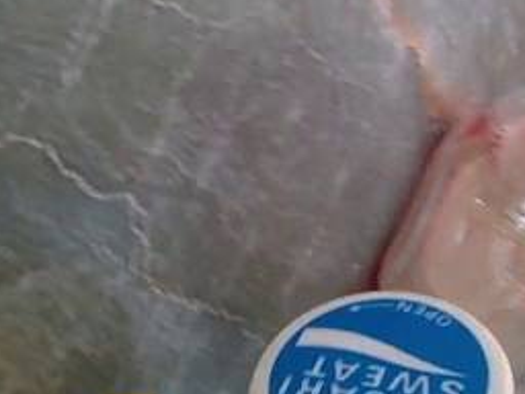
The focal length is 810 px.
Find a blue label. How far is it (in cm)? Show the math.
Position in the image: (382, 378)
Edge pixels: (269, 382), (489, 382)
Span in pixels = 489 - 269 = 220 px
True span ≈ 2.4 cm
Distance from the camera = focal length * true span / span in pixels = 810 * 2.4 / 220 = 8.8 cm
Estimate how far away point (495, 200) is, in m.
0.143
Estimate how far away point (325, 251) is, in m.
0.129
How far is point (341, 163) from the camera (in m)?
0.125
